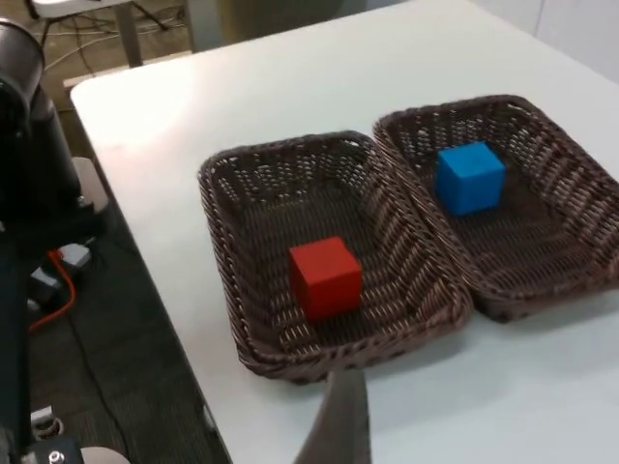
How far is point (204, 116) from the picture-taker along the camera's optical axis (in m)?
0.789

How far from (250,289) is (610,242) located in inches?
13.44

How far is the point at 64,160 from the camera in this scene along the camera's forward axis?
20.95 inches

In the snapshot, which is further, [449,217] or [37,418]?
[37,418]

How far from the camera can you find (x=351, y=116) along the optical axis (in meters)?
0.780

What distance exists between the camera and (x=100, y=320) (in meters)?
1.564

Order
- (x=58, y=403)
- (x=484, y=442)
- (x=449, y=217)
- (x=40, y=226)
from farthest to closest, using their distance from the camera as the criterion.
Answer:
1. (x=58, y=403)
2. (x=449, y=217)
3. (x=40, y=226)
4. (x=484, y=442)

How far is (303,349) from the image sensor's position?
505mm

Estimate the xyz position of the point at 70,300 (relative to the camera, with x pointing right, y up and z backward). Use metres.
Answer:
(-0.647, -0.140, -1.613)

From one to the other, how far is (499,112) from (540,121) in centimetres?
5.0

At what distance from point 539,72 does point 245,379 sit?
0.639m

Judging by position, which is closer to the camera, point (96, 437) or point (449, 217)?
point (449, 217)

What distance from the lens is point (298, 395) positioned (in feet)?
1.587

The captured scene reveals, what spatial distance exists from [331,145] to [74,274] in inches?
49.00

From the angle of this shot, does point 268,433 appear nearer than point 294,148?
Yes

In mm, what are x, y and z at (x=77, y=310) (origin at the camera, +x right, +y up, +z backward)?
(-617, -166, -1589)

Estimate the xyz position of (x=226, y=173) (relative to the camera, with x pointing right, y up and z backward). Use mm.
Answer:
(-87, 81, -629)

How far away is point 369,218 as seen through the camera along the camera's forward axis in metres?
0.616

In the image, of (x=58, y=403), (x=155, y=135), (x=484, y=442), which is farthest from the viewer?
(x=58, y=403)

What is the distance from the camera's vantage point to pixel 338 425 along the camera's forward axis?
3.47 inches

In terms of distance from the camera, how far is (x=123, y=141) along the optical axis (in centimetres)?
75.2

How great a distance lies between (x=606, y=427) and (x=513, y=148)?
33.8cm

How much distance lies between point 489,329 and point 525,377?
0.175 ft
